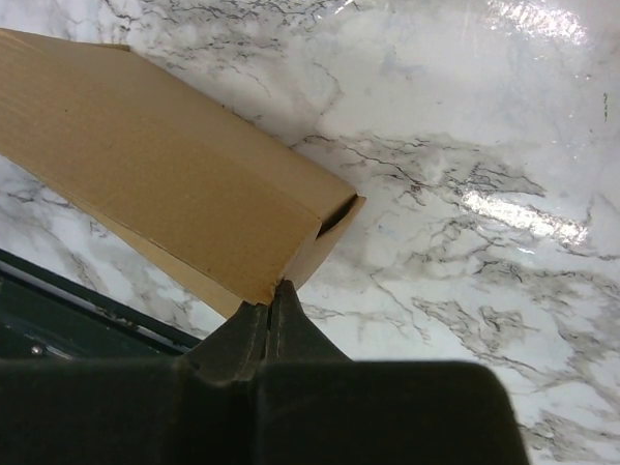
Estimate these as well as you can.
In the direction the fingers point, how far is the cardboard @ [232, 212] ahead of the jaws? 2.3 cm in the pointing direction.
The cardboard @ [232, 212] is on the left or the right of the end effector? Left.
